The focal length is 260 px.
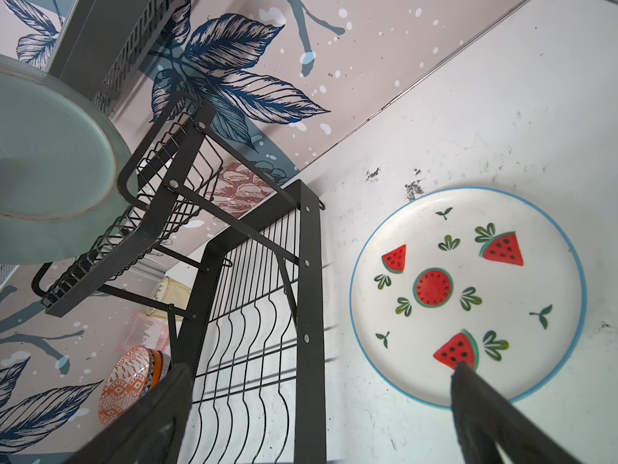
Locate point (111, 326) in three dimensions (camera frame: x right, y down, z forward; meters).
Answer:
(-0.575, 0.256, 0.789)

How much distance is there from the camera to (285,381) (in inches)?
13.42

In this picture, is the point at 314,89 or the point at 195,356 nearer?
the point at 195,356

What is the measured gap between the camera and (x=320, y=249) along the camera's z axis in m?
0.40

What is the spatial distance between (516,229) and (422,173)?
155 millimetres

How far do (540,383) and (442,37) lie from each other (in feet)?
1.66

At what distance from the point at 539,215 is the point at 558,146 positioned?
10.2cm

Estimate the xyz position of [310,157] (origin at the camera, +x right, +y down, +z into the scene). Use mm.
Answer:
(6, -167, 622)

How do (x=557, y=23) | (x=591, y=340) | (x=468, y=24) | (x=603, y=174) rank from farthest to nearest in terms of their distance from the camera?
(x=468, y=24) → (x=557, y=23) → (x=603, y=174) → (x=591, y=340)

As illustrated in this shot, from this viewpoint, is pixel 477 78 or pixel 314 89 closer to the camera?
pixel 477 78

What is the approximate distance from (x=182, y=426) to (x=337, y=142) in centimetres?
56.7

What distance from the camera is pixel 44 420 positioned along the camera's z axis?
0.63 meters

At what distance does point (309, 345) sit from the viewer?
0.30 m

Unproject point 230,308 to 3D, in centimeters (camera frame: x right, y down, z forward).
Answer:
(-14.5, 13.2, 49.4)

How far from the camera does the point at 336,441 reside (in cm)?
28.1

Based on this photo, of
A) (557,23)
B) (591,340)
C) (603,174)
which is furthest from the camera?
(557,23)

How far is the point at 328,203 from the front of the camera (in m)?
0.48

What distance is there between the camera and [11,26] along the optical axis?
1.473 ft

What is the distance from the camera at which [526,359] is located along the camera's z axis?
0.19m

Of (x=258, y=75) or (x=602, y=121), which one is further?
(x=258, y=75)

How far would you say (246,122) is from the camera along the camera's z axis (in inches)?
22.40

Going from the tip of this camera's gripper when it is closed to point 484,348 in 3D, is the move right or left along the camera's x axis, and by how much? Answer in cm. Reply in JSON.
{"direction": "right", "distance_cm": 14.3}

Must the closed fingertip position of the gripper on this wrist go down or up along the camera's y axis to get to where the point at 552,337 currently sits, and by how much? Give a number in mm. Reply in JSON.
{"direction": "down", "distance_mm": 23}

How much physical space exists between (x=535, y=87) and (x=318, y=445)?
456mm

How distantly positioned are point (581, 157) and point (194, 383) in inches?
23.63

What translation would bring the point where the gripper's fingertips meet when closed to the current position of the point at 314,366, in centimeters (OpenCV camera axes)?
(0.3, 9.0, 19.5)

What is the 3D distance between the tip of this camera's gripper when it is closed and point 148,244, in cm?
18.7
